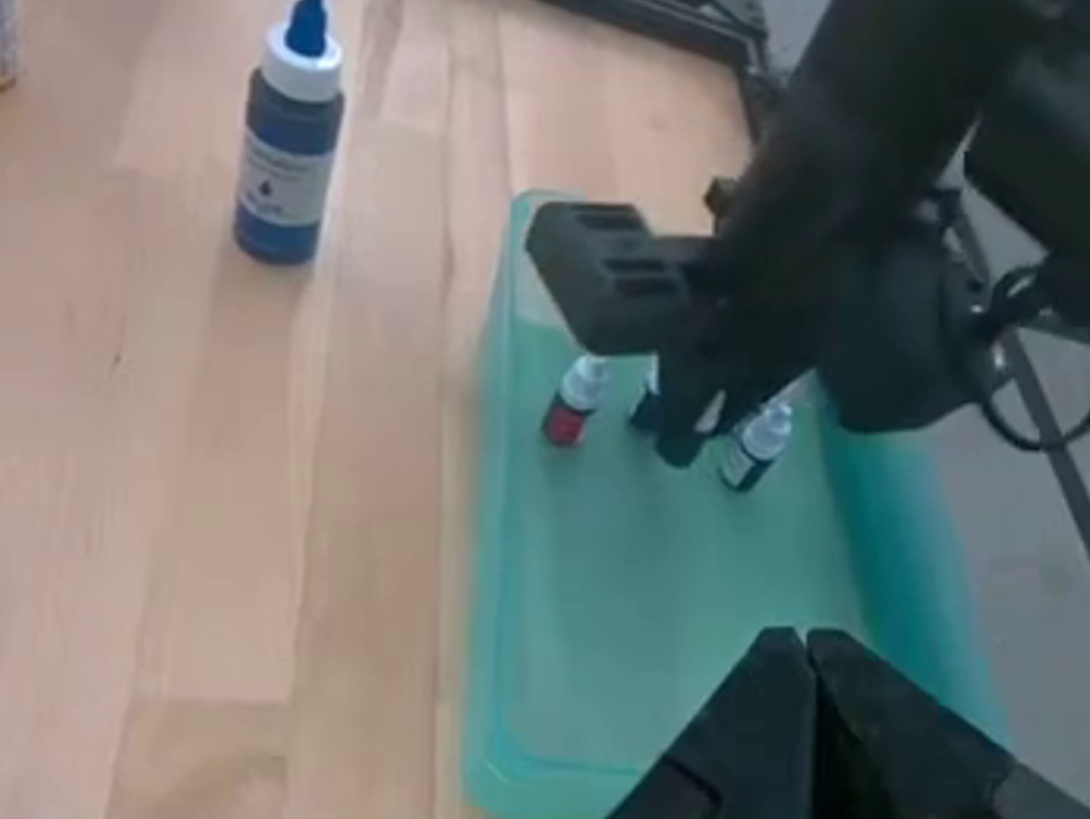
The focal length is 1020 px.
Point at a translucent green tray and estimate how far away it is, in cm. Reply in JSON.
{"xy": [641, 565], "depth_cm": 42.3}
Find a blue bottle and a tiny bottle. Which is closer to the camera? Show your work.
Blue bottle: at (297, 77), depth ~ 37.1 cm
Tiny bottle: at (760, 442), depth ~ 45.1 cm
Comparison: 37.1 < 45.1
Closer to the camera: blue bottle
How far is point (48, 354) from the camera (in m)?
0.365
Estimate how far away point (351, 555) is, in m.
0.370
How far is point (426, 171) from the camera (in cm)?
50.6
